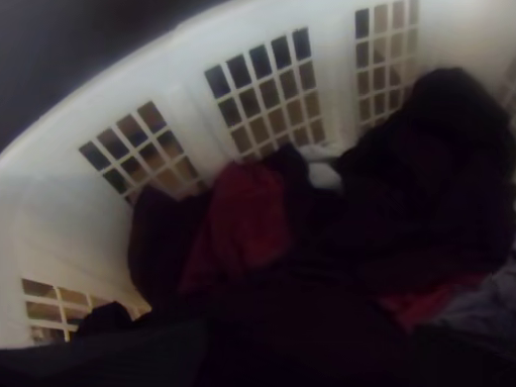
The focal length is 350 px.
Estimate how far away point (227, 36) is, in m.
0.236
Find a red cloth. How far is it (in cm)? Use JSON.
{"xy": [244, 238], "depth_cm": 31.2}
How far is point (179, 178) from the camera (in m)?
0.334
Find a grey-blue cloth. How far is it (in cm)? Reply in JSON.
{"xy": [497, 309], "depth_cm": 31.5}
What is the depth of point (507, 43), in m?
0.279
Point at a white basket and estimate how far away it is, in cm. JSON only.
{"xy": [295, 23], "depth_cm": 25.2}
